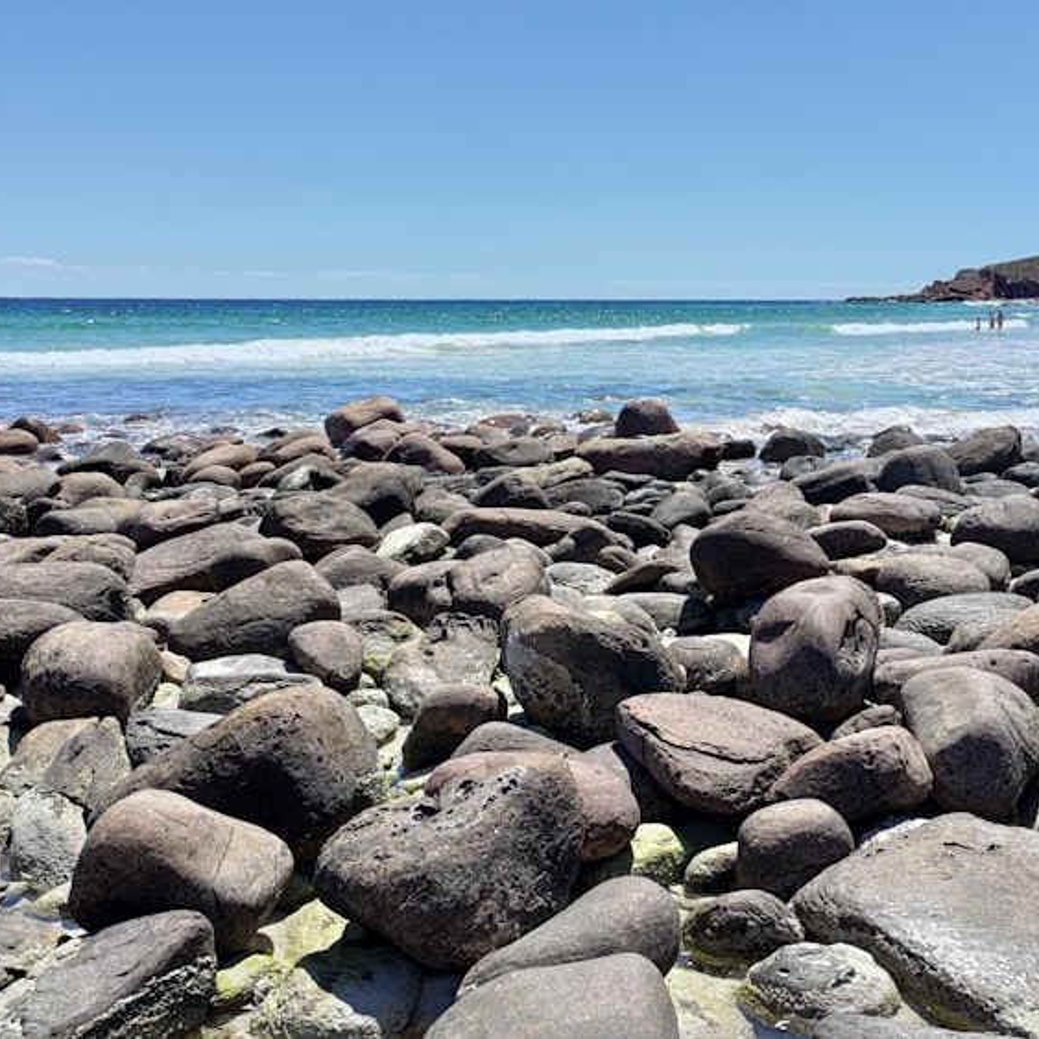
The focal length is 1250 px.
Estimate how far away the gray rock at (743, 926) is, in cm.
314.6
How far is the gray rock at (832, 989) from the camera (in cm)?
292.4
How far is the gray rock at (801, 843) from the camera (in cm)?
341.2
